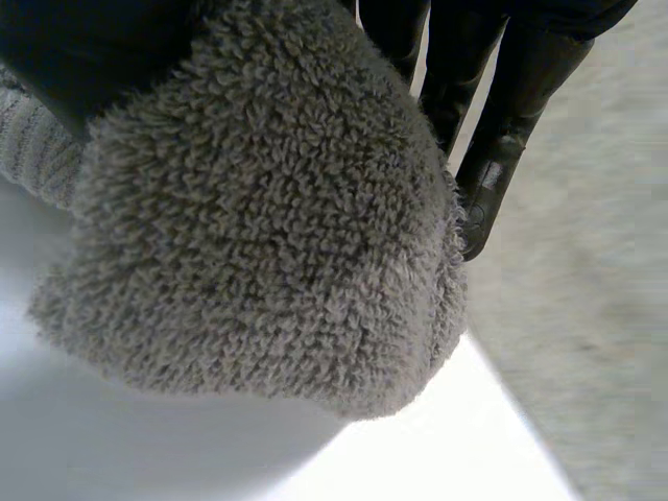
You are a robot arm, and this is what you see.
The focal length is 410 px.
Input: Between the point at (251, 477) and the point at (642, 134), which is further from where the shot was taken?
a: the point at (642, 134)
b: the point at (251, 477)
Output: a
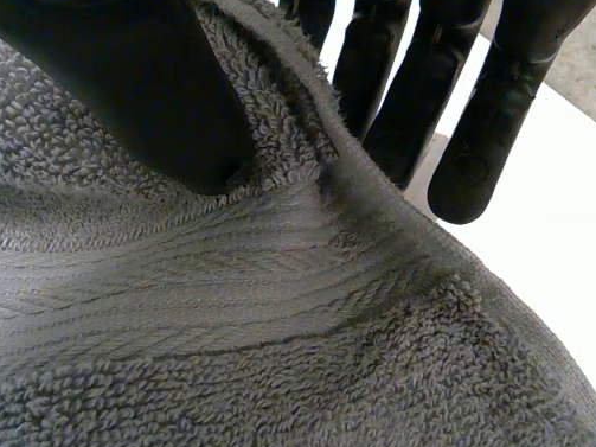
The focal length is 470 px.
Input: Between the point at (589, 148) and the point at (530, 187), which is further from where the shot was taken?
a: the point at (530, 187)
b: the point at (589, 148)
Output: b
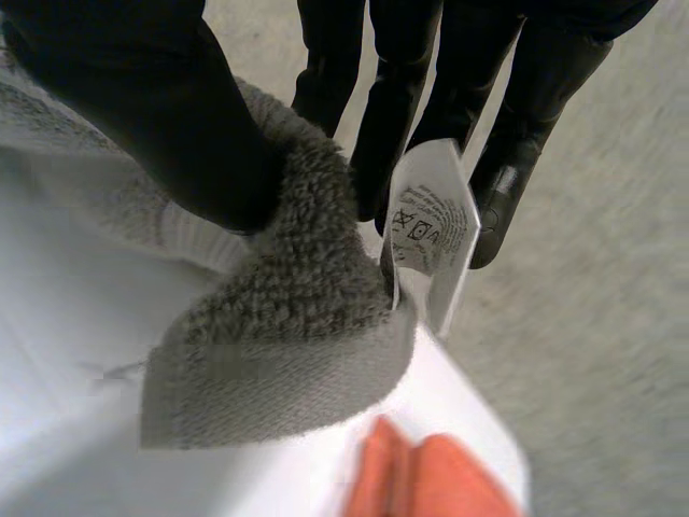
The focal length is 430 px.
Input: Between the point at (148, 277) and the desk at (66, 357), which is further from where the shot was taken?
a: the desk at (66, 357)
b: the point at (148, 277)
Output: b
